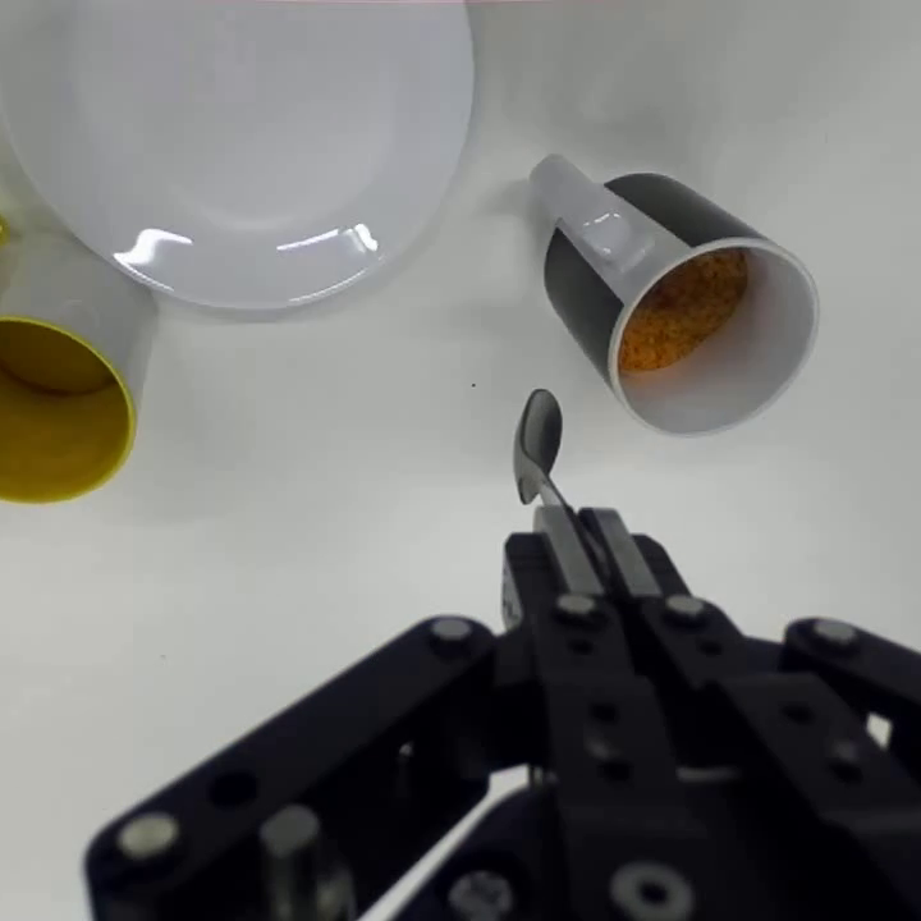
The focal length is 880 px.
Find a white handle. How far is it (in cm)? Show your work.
Pixel: (576, 200)
Edge pixels: (567, 234), (610, 190)
Span in the image = √((610 - 567)² + (234 - 190)²) = 62 px
Real span ≈ 2.4 cm
Distance from the camera = focal length · real span / span in the image = 880 · 2.4 / 62 = 34.1 cm
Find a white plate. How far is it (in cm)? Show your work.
Pixel: (234, 129)
Edge pixels: (17, 155), (459, 155)
Span in the image = 459 - 17 = 442 px
Real span ≈ 18.2 cm
Distance from the camera = focal length · real span / span in the image = 880 · 18.2 / 442 = 36.2 cm
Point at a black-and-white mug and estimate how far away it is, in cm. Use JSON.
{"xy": [638, 225], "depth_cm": 34.7}
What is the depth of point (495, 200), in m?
0.411
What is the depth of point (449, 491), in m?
0.503
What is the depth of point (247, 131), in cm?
37.4
